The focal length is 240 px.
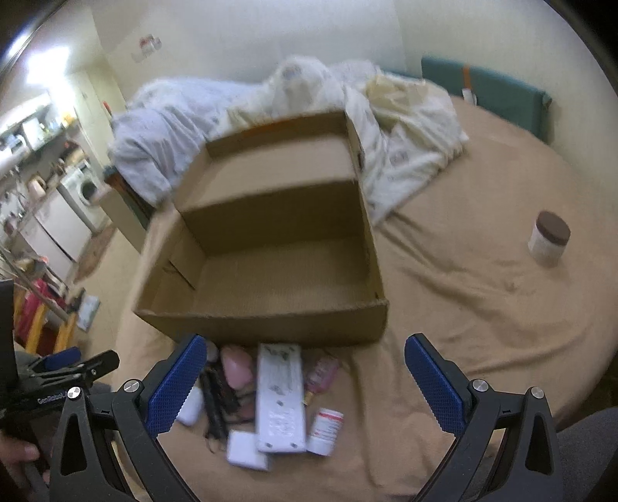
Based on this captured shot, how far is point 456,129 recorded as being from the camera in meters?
0.461

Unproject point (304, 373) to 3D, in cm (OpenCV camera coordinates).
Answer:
(-0.4, 12.4, 25.8)

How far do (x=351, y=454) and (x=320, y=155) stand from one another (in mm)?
423

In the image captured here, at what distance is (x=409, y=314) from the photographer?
0.906 feet

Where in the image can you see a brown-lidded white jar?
[549,239]

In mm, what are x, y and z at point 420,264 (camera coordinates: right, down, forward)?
(162, -5, 316)

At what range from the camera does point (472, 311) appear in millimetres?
249

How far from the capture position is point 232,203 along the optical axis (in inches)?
13.35

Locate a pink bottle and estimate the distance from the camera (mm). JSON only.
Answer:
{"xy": [323, 373], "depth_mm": 256}

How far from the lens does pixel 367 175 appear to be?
42.0cm

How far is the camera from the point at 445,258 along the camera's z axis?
309mm

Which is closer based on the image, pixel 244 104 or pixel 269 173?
pixel 269 173

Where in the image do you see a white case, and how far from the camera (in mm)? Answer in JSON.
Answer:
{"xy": [246, 450], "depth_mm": 188}

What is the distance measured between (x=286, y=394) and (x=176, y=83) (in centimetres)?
138.1

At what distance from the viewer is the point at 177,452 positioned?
20.6cm

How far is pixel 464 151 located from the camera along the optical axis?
0.486 meters

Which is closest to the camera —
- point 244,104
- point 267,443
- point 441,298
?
point 267,443

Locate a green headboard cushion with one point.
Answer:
[487,89]

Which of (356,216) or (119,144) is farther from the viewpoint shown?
(119,144)

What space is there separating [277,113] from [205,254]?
0.351 meters

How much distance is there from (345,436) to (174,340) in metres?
0.267

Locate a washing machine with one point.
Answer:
(83, 189)

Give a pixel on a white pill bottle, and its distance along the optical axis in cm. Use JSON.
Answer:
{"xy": [325, 431], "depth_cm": 20.1}
